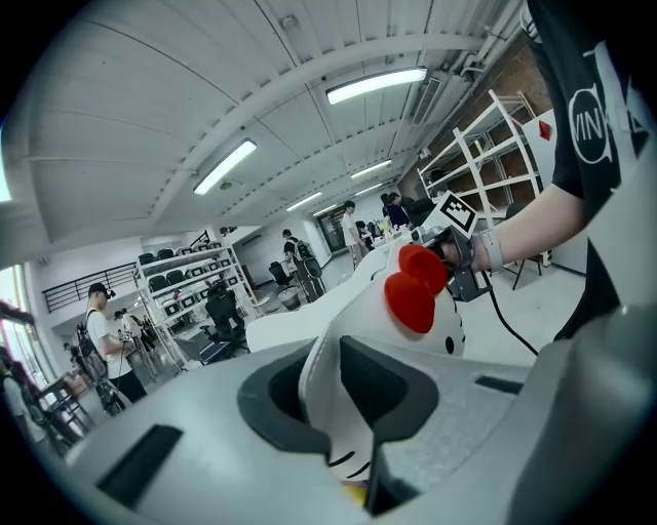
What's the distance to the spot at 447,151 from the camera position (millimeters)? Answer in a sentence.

Relative to the camera, the spot at 447,151 sits at a depth of 2101 mm.

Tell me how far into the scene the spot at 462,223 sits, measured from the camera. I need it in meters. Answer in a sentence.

The camera sees the spot at 462,223 at a depth of 0.176 m.

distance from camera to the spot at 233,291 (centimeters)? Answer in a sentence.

The z-distance from the camera to the spot at 233,291 is 223.7 cm.

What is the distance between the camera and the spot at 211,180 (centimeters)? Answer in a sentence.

Measured from the camera, the spot at 211,180 is 175.9 cm away.

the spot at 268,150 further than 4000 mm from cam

No.

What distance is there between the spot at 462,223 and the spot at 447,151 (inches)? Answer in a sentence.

Measured in 3D, the distance from the spot at 462,223 to the spot at 447,151 is 133.7 in.

